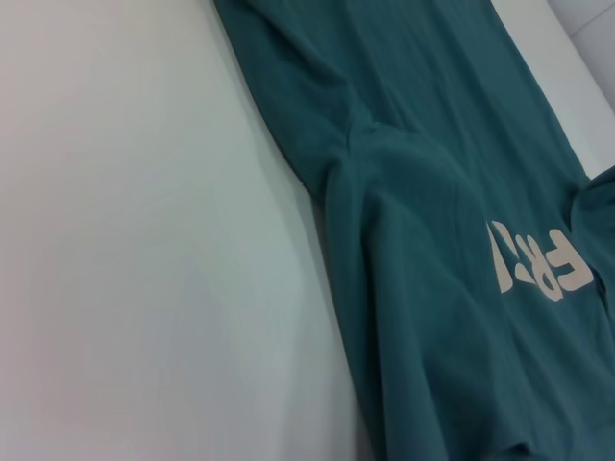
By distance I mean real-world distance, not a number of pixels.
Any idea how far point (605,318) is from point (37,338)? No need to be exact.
about 15 inches

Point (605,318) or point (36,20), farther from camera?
point (605,318)

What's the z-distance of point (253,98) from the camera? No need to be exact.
about 11 inches

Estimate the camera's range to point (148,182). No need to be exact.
about 8 inches

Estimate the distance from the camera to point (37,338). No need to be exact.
about 6 inches

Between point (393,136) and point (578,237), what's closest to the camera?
point (393,136)

